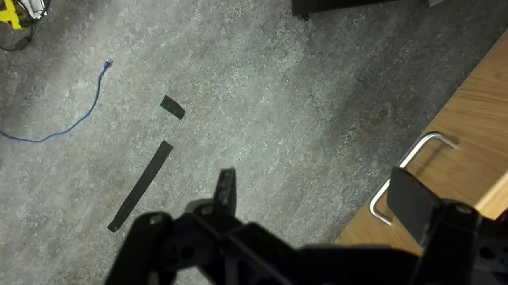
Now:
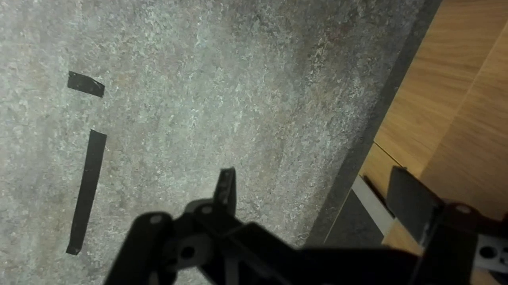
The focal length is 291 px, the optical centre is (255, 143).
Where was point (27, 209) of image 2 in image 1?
[94, 183]
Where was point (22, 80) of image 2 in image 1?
[132, 92]
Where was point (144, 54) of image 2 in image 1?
[221, 98]
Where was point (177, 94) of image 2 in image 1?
[234, 133]
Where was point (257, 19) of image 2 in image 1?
[310, 97]
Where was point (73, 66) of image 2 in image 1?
[169, 92]
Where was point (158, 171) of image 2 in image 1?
[200, 185]
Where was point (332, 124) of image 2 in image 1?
[347, 191]
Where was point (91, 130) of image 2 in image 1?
[163, 140]
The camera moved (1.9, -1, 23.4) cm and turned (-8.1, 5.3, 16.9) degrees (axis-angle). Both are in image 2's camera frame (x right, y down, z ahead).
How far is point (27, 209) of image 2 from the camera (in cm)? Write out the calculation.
Same point in image 1: (94, 183)
Lens distortion: small
With the camera's turn undone = (94, 183) rotated by (8.1, -5.3, -16.9) degrees = (75, 194)
Parallax in x = 75 − 27 = 48 px
Pixels from centre = 75 − 255 = -180 px
Depth = (focal length × move right − pixels from centre × move ahead) ÷ parallax = (291 × 1.9 − (-180) × 23.4) ÷ 48 = (552.9 − (-4212)) ÷ 48 = 4764.9 ÷ 48 = 99.3 cm
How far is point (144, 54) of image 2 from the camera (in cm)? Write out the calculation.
Same point in image 1: (221, 98)
Lens distortion: small
With the camera's turn undone = (221, 98) rotated by (8.1, -5.3, -16.9) degrees = (174, 71)
Parallax in x = 174 − 144 = 30 px
Pixels from centre = 174 − 255 = -81 px
Depth = (focal length × move right − pixels from centre × move ahead) ÷ parallax = (291 × 1.9 − (-81) × 23.4) ÷ 30 = (552.9 − (-1895.4)) ÷ 30 = 2448.3 ÷ 30 = 81.6 cm
